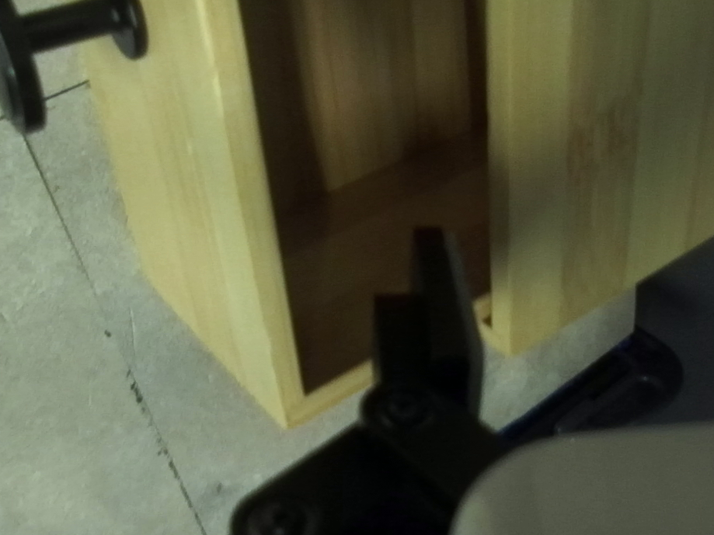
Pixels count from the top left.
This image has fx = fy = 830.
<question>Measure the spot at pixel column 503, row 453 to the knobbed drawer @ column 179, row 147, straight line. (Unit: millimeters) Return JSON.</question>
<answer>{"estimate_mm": 84}</answer>
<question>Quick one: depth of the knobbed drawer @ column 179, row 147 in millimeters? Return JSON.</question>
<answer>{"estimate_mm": 147}</answer>
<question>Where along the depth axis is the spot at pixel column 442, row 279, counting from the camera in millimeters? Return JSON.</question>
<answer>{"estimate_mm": 129}</answer>
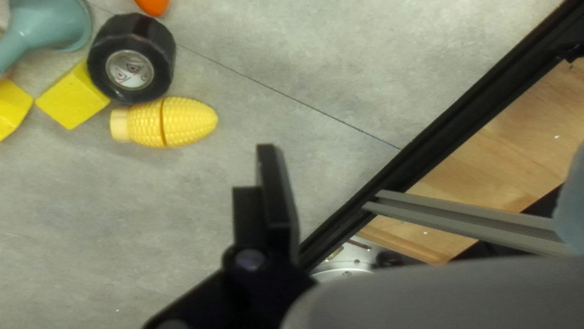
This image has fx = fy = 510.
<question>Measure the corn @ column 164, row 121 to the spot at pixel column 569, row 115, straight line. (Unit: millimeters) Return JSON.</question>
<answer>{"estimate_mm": 302}</answer>
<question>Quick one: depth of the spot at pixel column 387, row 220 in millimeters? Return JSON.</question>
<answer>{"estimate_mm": 476}</answer>
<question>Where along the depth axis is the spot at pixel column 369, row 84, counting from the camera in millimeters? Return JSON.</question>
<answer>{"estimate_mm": 380}</answer>
